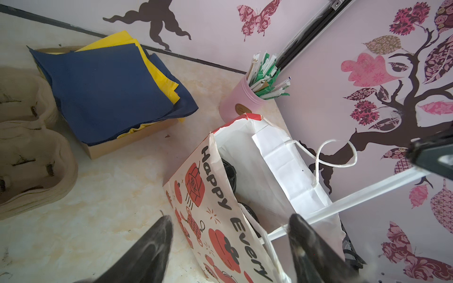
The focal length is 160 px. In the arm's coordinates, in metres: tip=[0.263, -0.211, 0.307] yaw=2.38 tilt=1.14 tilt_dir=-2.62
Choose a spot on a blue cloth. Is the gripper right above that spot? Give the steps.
Blue cloth: pixel (109, 95)
Where the gripper would land: (148, 242)
Offset right in the picture ≈ -0.147 m
Offset up in the picture ≈ 0.245 m
Picture right, in the arm's axes = (cos(yaw), sin(yaw)) = (cos(2.38), sin(2.38)) = (-0.724, 0.690)
Picture up, in the arm's axes = (-sin(yaw), cos(yaw)) = (-0.690, -0.724)
Move = offset right × picture right + offset up × picture up = -0.147 × (-0.724, 0.690) + 0.245 × (-0.690, -0.724) = (-0.063, -0.279) m
New position = tip + move = (0.263, -0.211) + (-0.063, -0.279) = (0.200, -0.490) m
Length of the move = √((-0.063)² + (-0.279)²) = 0.286 m
Lined up (within 0.02 m)? 0.286 ≥ 0.02, so no
